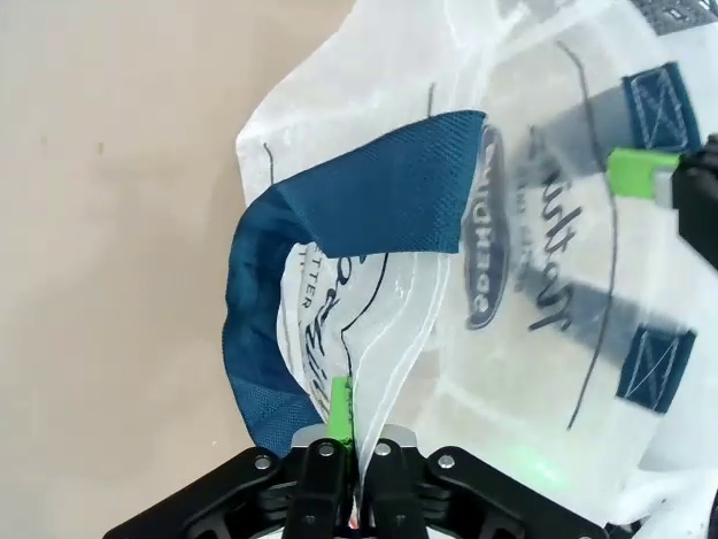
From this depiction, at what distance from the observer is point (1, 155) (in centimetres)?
25.8

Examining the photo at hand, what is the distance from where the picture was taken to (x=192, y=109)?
1.070 feet

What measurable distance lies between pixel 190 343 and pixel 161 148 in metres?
0.174

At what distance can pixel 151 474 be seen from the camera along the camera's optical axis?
0.343m

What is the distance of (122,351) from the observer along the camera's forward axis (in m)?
0.325

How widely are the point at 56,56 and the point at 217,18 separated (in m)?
0.154

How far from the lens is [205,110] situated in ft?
1.085

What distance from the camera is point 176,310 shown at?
1.124 feet

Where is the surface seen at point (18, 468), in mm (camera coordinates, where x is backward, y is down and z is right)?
(-282, 198, -342)

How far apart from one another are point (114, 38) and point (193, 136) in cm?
12.5

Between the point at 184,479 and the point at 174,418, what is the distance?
0.232 feet

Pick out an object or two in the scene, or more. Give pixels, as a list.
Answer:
- navy strap (371, 202)

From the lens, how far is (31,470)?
28.8cm

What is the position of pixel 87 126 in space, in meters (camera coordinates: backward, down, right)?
(-0.290, -0.124, -0.231)

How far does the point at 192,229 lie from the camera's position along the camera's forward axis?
0.340 metres
